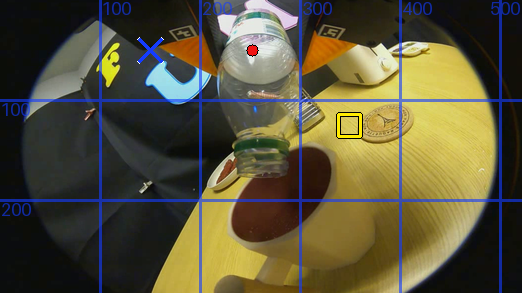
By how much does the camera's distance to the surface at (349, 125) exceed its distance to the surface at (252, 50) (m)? 0.174
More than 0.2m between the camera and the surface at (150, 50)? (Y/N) Y.
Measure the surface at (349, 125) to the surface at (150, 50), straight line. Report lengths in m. 0.897
